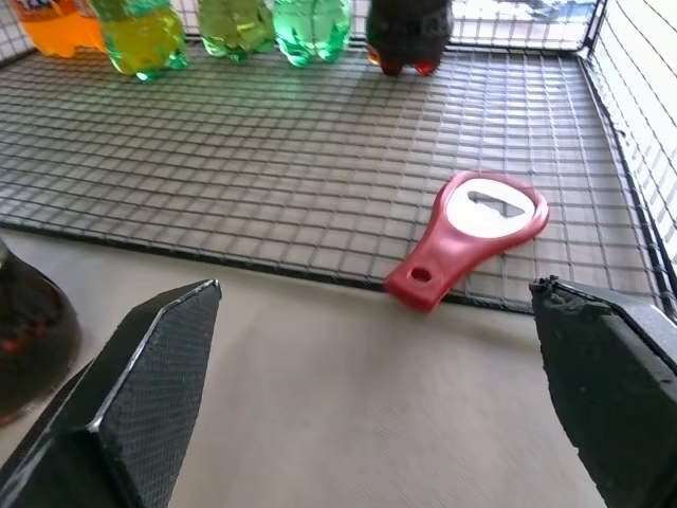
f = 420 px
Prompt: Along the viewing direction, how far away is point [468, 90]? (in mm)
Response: 288 millimeters

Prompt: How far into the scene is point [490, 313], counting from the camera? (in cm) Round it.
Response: 15 centimeters

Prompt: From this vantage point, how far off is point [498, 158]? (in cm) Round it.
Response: 23 centimeters

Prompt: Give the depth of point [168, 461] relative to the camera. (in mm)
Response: 70 millimeters

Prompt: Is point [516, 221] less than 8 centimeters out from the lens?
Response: no

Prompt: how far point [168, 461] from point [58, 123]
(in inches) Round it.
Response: 12 inches

